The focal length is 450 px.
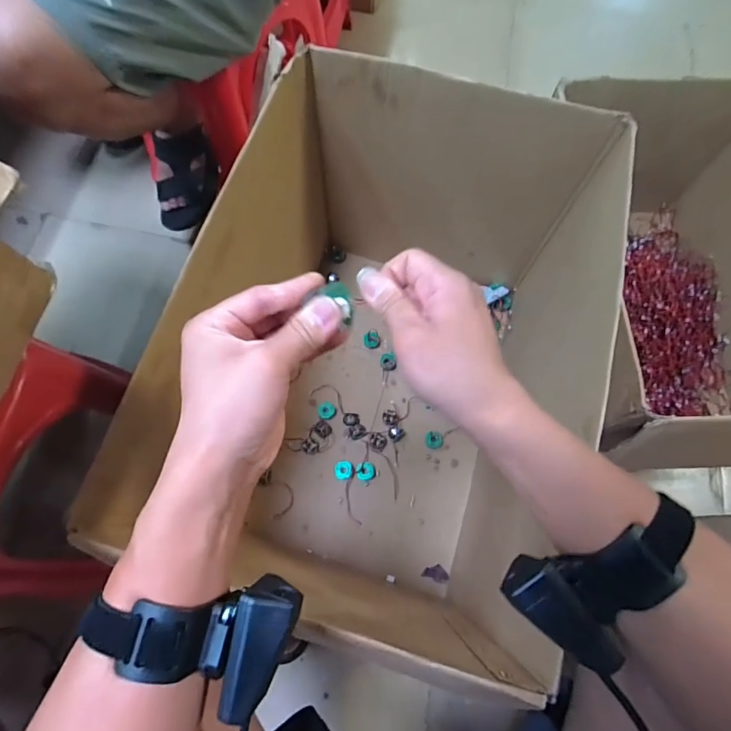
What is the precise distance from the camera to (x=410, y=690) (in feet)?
2.368

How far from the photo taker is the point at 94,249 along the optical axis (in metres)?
1.027

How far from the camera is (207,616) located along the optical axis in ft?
0.800

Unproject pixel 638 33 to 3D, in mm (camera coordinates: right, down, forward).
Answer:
(789, -959, 1289)

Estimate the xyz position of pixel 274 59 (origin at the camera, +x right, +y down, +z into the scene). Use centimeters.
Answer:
(-11.5, -38.7, 56.3)

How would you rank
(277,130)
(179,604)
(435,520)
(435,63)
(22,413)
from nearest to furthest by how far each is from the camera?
(179,604) → (22,413) → (277,130) → (435,520) → (435,63)

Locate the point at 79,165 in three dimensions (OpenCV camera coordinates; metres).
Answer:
(-0.708, -0.495, 1.102)

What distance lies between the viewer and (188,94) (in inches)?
28.21

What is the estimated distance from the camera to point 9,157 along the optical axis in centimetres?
109.7

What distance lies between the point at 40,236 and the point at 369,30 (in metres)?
1.073

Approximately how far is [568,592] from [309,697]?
653 millimetres

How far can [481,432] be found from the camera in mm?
262

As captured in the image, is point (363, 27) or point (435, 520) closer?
point (435, 520)

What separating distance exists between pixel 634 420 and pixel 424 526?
40.7 centimetres

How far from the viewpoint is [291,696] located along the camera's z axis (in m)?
0.719

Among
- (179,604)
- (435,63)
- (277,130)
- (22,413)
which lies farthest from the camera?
(435,63)

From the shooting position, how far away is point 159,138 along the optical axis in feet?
2.692

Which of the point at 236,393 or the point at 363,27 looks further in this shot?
the point at 363,27

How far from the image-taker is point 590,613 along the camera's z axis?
0.848ft

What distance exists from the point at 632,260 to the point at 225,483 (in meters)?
0.927

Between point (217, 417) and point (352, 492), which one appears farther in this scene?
point (352, 492)

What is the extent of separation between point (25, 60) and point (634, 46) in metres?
1.507

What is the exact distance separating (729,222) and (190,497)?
1250mm
